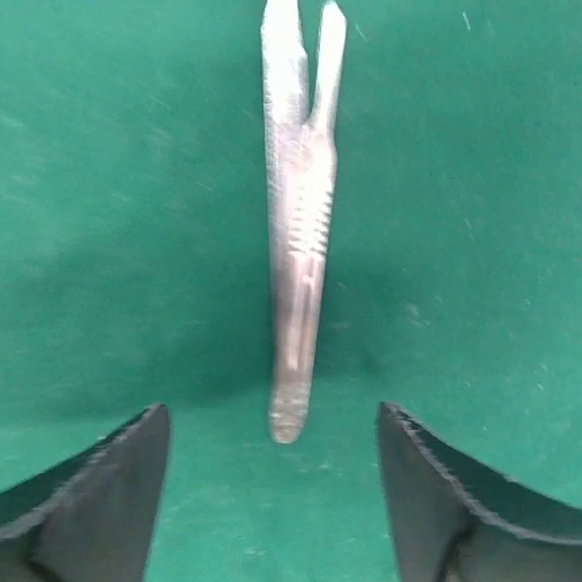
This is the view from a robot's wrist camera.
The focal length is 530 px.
the slim ridged steel instrument seen at (311, 167) offset from the gripper tips along pointing direction	5.2 cm
the slim ridged steel instrument seen at (311, 167) horizontal side vs hand	Right
